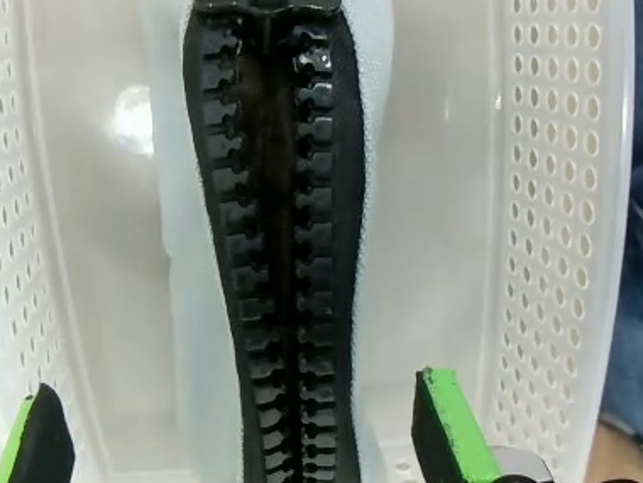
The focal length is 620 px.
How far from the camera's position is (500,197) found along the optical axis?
0.796 feet

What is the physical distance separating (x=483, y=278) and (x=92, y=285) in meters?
0.170

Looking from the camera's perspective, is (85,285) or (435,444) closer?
(435,444)

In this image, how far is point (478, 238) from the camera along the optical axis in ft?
0.808

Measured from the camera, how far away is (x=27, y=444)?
118 millimetres

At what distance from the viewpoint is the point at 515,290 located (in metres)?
0.243

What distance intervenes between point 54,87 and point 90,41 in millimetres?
24

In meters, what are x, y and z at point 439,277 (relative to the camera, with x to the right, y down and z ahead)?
(0.048, 0.014, 0.250)

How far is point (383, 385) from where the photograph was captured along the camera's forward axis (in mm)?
264

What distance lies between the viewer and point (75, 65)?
0.226 metres

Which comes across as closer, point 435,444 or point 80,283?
point 435,444

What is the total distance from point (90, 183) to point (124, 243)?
0.030m

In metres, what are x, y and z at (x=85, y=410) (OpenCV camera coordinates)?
(-0.111, 0.080, 0.270)

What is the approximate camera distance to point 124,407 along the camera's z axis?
27.4cm

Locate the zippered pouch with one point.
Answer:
(269,253)

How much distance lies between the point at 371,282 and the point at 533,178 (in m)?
0.078

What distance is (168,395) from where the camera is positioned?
27.2cm

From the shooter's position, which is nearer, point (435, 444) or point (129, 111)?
point (435, 444)
